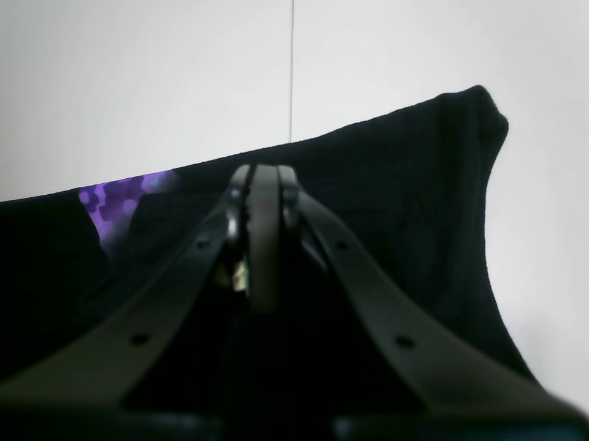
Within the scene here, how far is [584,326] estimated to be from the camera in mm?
158

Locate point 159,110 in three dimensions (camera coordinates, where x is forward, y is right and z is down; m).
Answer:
(0.261, -0.108, -0.088)

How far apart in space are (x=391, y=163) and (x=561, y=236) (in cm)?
8.6

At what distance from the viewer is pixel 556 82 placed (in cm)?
18.2

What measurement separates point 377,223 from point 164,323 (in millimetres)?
135

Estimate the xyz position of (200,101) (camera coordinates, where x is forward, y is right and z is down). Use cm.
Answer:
(25.0, -7.2, -9.0)

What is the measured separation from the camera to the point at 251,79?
241 mm

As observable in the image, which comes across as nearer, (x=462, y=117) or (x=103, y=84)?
(x=462, y=117)

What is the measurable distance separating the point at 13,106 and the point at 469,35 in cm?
41.0

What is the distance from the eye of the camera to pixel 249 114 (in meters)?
0.235

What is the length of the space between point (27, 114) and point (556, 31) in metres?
0.425

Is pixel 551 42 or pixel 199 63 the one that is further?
pixel 199 63

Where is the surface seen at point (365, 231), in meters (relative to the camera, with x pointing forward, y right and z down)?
(0.178, 0.036, 0.006)

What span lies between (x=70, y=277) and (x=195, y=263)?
8.83 inches

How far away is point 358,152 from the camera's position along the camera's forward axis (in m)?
0.192

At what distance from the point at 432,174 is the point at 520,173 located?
0.144 ft

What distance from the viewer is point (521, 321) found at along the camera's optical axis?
0.165m

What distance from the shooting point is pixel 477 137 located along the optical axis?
184 millimetres

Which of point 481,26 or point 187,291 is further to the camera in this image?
point 481,26

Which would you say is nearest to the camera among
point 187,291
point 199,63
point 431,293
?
point 187,291

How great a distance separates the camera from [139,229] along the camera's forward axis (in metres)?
0.239

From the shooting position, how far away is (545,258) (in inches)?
6.59

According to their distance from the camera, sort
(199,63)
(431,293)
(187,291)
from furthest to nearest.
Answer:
(199,63) > (431,293) > (187,291)
